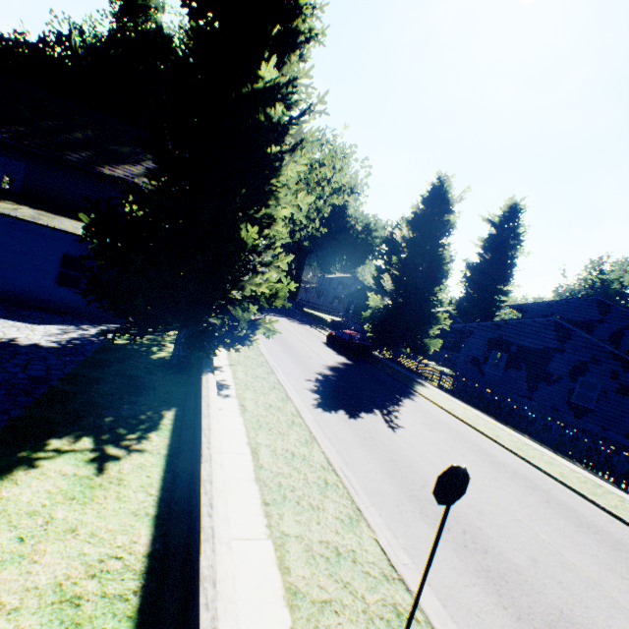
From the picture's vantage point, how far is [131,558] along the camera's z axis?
4.02 m

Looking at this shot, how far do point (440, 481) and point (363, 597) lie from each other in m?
2.18

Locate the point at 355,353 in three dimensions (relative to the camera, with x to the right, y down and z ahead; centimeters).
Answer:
(303, 288, 2334)

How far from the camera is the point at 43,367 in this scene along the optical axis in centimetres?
834

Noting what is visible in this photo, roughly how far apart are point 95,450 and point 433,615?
6.07 meters

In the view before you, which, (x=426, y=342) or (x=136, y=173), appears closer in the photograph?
(x=136, y=173)

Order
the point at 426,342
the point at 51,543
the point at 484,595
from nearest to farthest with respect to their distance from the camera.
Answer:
the point at 51,543
the point at 484,595
the point at 426,342

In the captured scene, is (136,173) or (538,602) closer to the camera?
(538,602)

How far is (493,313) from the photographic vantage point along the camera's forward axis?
152ft

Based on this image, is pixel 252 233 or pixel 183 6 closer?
pixel 252 233

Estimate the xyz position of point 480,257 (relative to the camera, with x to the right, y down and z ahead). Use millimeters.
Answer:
(24765, -8598, 47031)

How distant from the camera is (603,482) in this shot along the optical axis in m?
11.9

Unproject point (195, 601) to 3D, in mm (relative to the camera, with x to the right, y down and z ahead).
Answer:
(-1261, 3037, 3322)

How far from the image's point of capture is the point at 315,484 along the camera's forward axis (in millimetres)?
6527

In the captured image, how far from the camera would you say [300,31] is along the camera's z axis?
10.1 m

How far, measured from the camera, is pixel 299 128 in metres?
11.5

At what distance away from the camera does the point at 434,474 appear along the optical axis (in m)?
8.72

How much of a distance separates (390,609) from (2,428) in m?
7.06

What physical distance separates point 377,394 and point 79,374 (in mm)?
11806

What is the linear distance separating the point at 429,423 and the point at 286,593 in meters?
10.5

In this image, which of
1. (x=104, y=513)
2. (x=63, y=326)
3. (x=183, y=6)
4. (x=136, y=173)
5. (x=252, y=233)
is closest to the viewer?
(x=104, y=513)

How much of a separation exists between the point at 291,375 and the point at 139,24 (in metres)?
35.1

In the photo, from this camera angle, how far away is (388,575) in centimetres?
478
